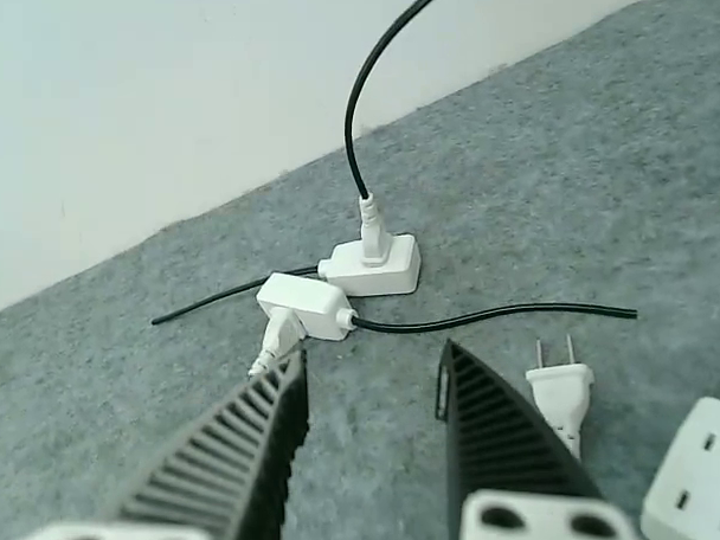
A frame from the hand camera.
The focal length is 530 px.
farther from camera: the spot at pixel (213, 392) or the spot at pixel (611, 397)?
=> the spot at pixel (213, 392)
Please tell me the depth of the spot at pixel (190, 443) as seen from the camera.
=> about 3.6 inches
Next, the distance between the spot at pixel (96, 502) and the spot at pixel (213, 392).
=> about 2.9 inches
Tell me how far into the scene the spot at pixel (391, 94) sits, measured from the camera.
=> about 17.3 inches
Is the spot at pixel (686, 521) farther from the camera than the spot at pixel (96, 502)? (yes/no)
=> no
